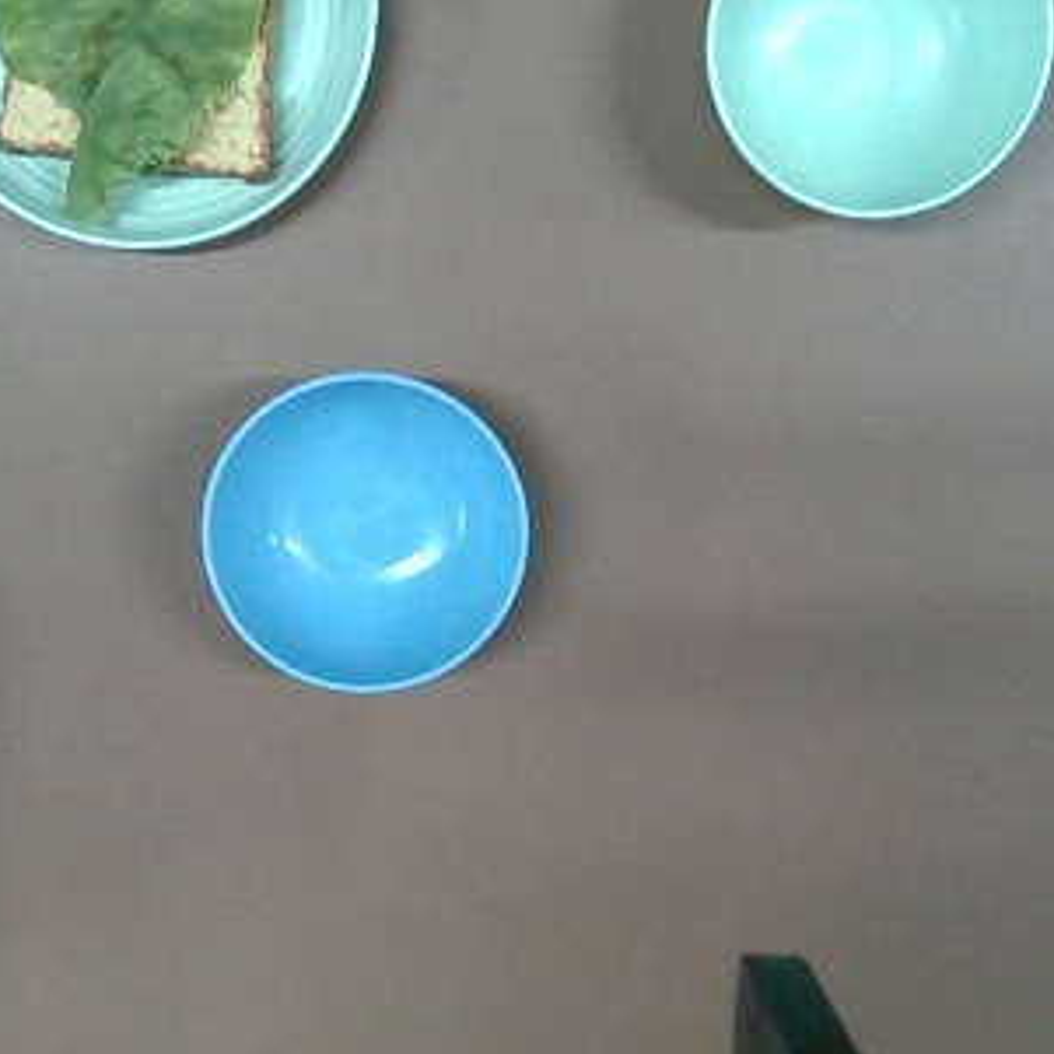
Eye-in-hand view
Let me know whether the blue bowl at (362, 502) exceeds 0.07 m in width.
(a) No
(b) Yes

b

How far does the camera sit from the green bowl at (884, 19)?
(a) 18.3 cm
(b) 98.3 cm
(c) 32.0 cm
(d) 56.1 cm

d

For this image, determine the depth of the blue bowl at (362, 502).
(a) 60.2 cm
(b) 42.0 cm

a

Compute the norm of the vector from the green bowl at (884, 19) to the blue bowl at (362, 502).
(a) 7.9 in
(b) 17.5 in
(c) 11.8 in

c

